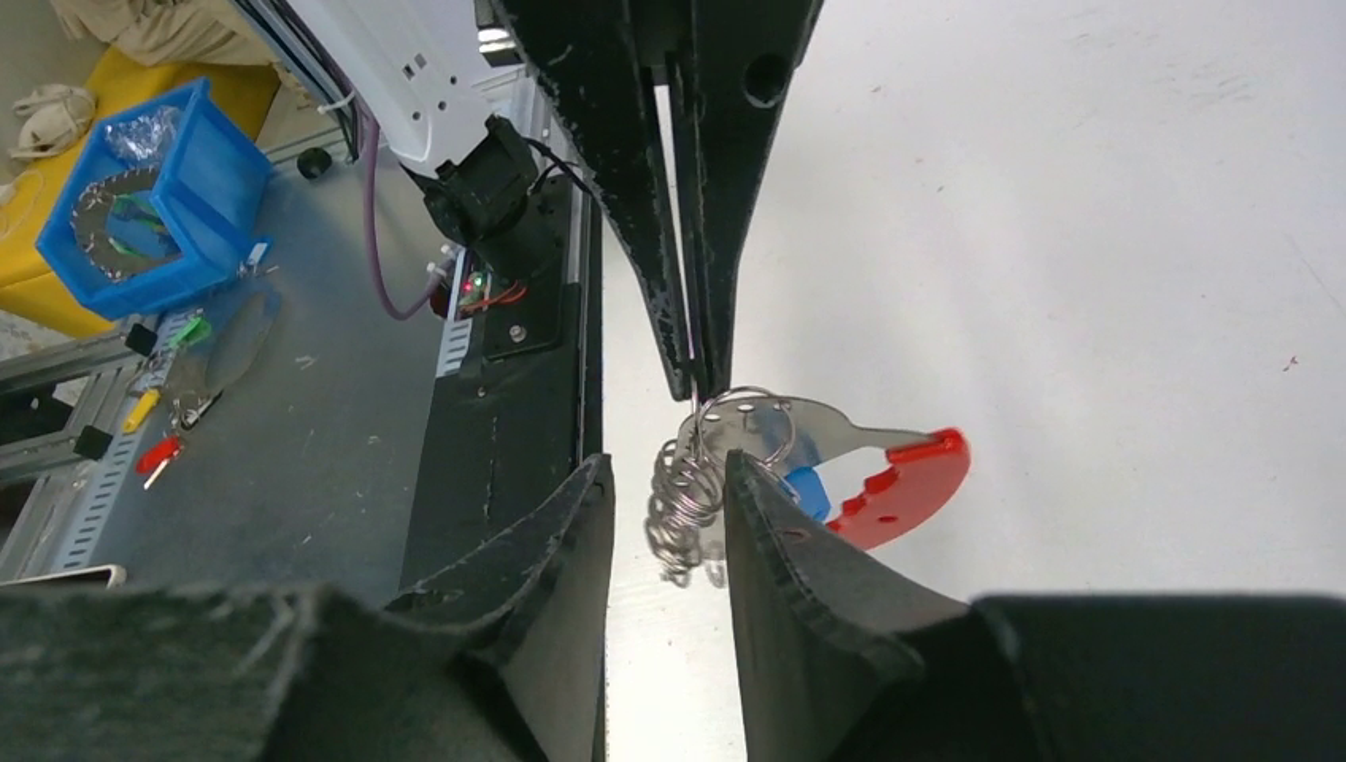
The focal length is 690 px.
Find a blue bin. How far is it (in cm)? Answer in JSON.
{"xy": [216, 167], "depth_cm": 75.1}
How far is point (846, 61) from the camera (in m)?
0.615
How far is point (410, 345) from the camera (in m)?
0.606
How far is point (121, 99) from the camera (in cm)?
227.2
